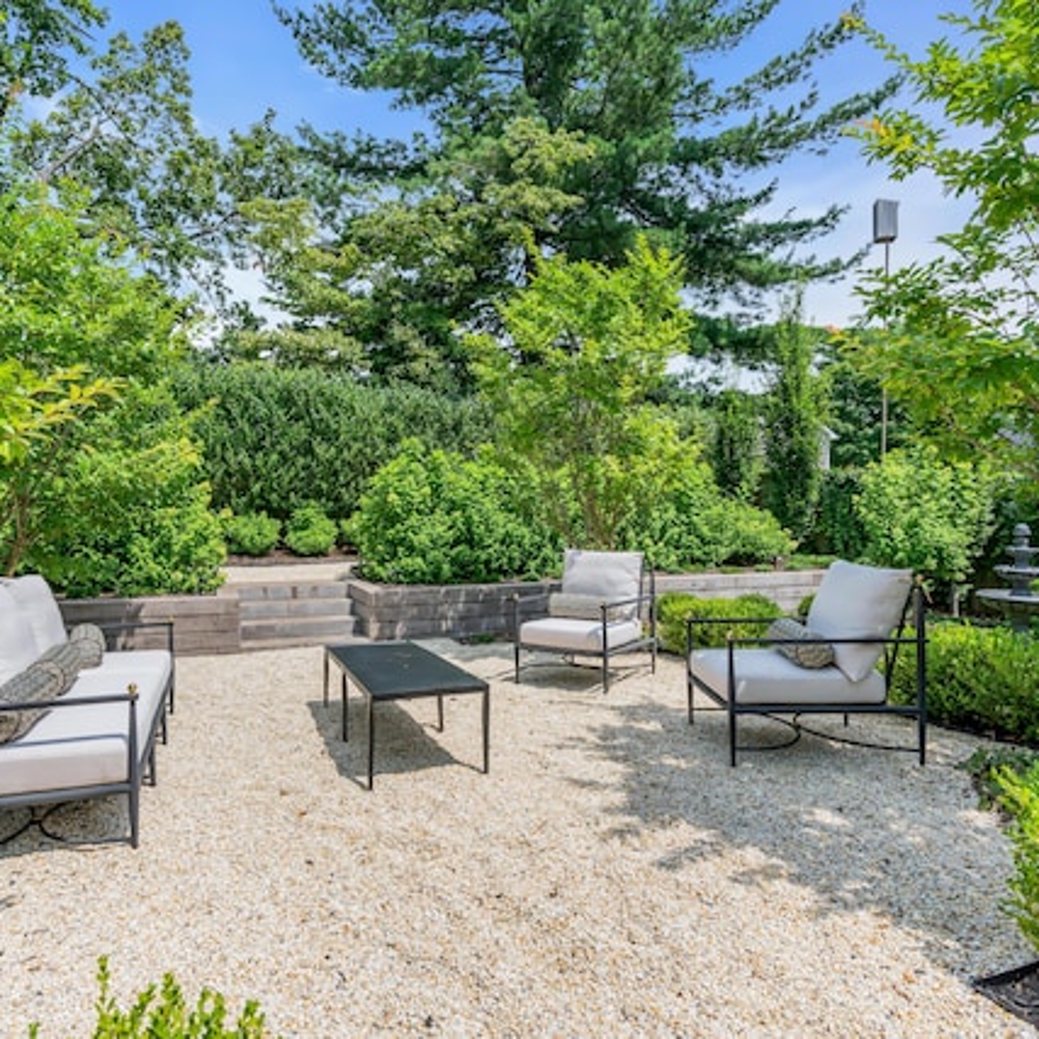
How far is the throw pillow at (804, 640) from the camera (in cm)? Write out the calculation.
Endpoints: (771, 623), (827, 667)
Real span ≈ 39.5 cm
Span in the image = sqrt((827 - 771)^2 + (667 - 623)^2) = 71 px
Focal length ≈ 760 px
Distance from the camera = focal length * real span / span in the image = 760 * 39.5 / 71 = 422.8 cm
